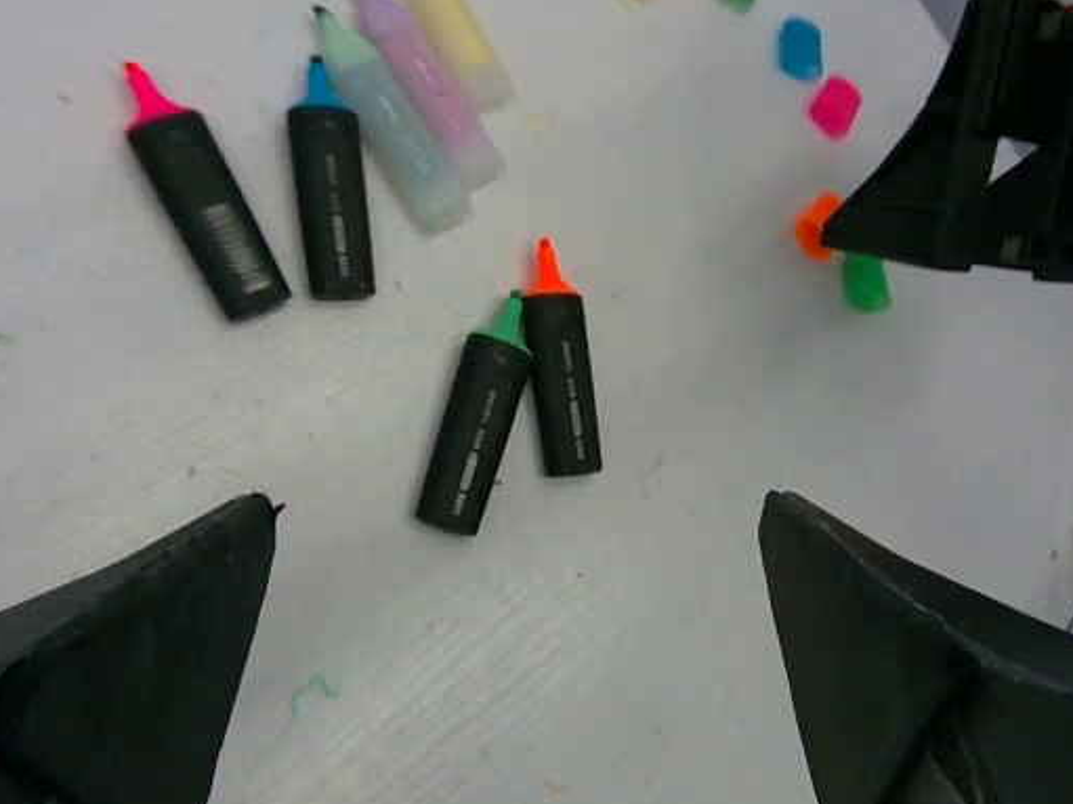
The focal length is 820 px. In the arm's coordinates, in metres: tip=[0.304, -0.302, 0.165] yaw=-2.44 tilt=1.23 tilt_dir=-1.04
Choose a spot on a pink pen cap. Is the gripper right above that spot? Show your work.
Pink pen cap: pixel (838, 101)
Spot straight below the gripper: (346, 581)
Error right in the image: about 0.250 m
Error up in the image: about 0.276 m
Image right, in the arm's axes = (cos(yaw), sin(yaw)) = (cos(-2.44), sin(-2.44)) = (-0.764, -0.645)
Image up, in the arm's axes = (-sin(yaw), cos(yaw)) = (0.645, -0.764)
Move = error right * image right + error up * image up = 0.250 * (-0.764, -0.645) + 0.276 * (0.645, -0.764) = (-0.013, -0.372) m
Target = tip + move = (0.304, -0.302) + (-0.013, -0.372) = (0.291, -0.674) m
Distance to move = sqrt((-0.013)^2 + (-0.372)^2) = 0.372 m
Lined up (within 0.02 m)? 0.372 >= 0.02, so no
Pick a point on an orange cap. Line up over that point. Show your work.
Orange cap: pixel (805, 229)
Spot straight below the gripper: (346, 581)
Error right in the image: about 0.225 m
Error up in the image: about 0.192 m
Image right, in the arm's axes = (cos(yaw), sin(yaw)) = (cos(-2.44), sin(-2.44)) = (-0.764, -0.645)
Image up, in the arm's axes = (-sin(yaw), cos(yaw)) = (0.645, -0.764)
Move = error right * image right + error up * image up = 0.225 * (-0.764, -0.645) + 0.192 * (0.645, -0.764) = (-0.048, -0.292) m
Target = tip + move = (0.304, -0.302) + (-0.048, -0.292) = (0.256, -0.594) m
Distance to move = sqrt((-0.048)^2 + (-0.292)^2) = 0.296 m
Already lined up (within 0.02 m)? 0.296 >= 0.02, so no
